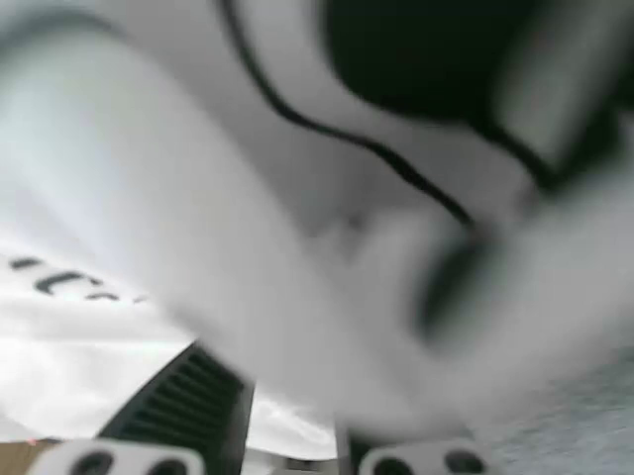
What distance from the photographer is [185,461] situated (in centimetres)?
7.4

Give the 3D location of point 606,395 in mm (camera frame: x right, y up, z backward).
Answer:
(109, -61, -174)

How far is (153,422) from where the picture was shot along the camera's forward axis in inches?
3.24

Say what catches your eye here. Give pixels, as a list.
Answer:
- white shirt (130,247)

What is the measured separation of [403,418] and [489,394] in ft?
0.35

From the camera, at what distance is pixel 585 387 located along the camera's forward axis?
0.555 feet

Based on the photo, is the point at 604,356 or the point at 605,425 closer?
the point at 604,356

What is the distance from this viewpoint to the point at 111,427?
79 millimetres

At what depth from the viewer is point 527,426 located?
209 mm

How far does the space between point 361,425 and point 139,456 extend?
0.04m

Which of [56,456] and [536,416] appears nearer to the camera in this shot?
[56,456]

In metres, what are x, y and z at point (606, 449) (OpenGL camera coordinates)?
(0.147, -0.111, -0.233)

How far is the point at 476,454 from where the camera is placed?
0.08 m

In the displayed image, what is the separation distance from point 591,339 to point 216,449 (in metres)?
0.12

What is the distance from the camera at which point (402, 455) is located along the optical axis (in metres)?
0.08

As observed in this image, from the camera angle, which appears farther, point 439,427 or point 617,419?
point 617,419

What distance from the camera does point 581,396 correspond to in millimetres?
177
